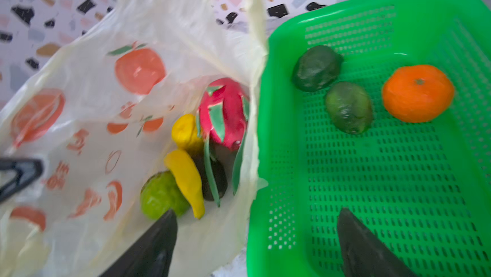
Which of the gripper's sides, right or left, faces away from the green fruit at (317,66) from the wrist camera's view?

left

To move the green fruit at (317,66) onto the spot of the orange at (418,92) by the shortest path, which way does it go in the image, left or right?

right

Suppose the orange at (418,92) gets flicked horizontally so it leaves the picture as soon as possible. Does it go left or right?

right

